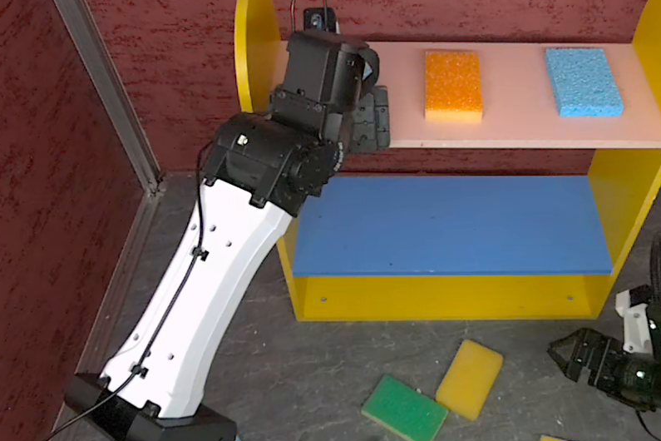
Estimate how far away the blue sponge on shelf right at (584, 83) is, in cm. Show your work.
Physical span ≈ 8.3 cm
Edges: (551, 83), (617, 83)
Span in the image = 617 - 551 = 66 px
Focal length ≈ 600 px
Depth = focal length × physical span / span in the image = 600 × 8.3 / 66 = 75.5 cm
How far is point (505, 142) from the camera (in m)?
0.715
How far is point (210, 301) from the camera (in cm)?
45.8
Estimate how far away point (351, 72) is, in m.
0.518
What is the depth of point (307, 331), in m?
1.013
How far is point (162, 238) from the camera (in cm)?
114.4
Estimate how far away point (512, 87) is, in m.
0.763
